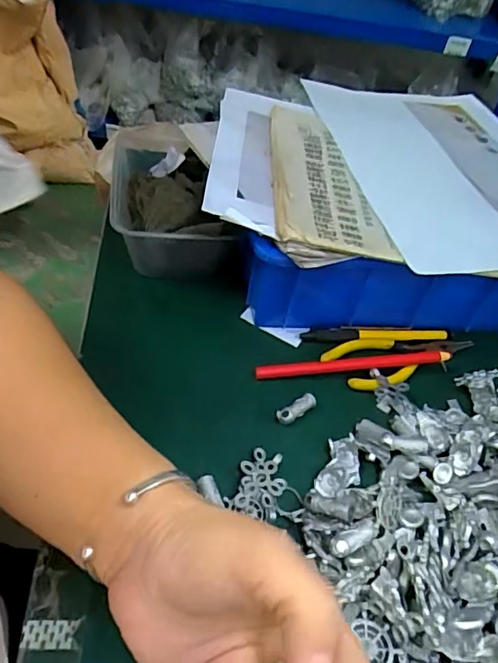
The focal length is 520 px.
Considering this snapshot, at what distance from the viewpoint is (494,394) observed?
403 mm

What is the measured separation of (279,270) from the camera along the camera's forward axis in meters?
0.40

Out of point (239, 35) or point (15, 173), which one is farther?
point (239, 35)

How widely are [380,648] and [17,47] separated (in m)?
1.92

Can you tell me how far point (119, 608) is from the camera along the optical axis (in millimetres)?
214

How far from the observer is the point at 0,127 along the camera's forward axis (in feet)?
5.61

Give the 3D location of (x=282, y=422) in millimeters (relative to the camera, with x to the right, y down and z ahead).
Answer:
(23, 63, 365)

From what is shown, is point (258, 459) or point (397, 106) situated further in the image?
point (397, 106)

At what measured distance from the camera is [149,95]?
2081 mm

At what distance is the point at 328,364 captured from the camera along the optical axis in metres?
0.40

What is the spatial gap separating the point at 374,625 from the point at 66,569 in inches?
6.45

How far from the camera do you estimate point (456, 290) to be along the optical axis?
41.4 cm

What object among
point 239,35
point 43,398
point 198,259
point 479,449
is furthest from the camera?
point 239,35

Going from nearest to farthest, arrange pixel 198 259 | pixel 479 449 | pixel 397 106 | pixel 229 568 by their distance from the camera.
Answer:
pixel 229 568
pixel 479 449
pixel 198 259
pixel 397 106

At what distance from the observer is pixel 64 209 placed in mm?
1661

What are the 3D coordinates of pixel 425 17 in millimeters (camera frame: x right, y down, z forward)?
(566, -1011, 1661)

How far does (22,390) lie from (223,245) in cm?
22.6

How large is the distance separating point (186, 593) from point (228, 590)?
0.059 feet

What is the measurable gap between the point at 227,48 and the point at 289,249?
87.44 inches

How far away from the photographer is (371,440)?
0.36 m

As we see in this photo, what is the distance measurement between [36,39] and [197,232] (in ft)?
5.98

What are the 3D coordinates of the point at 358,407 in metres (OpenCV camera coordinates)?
(0.081, 0.056, 0.389)
